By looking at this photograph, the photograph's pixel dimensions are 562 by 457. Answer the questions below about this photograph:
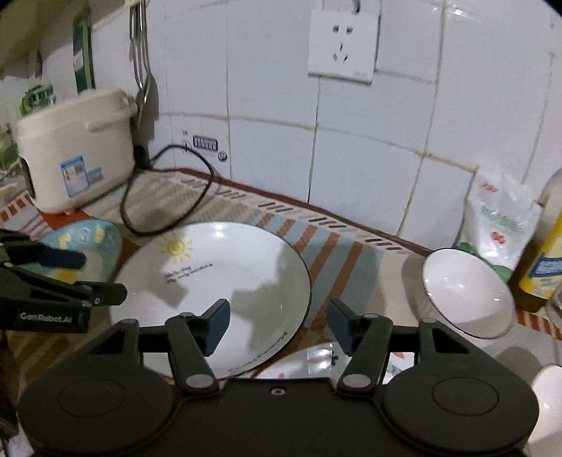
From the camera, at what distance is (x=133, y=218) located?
15.32 inches

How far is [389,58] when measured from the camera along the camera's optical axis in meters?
0.259

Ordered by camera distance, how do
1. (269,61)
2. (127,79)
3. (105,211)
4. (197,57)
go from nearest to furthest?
(269,61) < (197,57) < (105,211) < (127,79)

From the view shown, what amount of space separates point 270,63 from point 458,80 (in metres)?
0.258

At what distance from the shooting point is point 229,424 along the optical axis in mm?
42

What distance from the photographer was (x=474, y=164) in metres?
0.270

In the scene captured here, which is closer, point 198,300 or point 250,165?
point 198,300

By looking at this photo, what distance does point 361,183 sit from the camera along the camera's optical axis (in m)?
0.371

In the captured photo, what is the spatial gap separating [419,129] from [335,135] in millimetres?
117

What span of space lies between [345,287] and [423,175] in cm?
18.6

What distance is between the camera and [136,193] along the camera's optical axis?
458 mm

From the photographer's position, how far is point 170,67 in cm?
41.0

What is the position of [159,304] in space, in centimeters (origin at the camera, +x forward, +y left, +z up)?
(25.1, 12.8, -7.8)

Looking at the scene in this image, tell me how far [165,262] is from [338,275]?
0.677ft

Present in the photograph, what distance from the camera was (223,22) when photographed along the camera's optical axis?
0.320 meters

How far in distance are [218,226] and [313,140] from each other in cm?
18.4

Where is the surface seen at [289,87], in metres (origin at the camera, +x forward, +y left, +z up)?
(0.345, -0.012, 0.203)

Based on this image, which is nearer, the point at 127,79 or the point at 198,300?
the point at 198,300

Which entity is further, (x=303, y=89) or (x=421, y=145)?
(x=303, y=89)

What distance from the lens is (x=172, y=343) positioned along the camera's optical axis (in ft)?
0.239

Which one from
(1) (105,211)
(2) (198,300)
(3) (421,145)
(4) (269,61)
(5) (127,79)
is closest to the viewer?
(2) (198,300)

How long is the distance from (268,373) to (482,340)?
184mm

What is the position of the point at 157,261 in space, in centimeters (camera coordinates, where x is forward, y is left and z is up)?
(28.6, 14.5, -3.8)
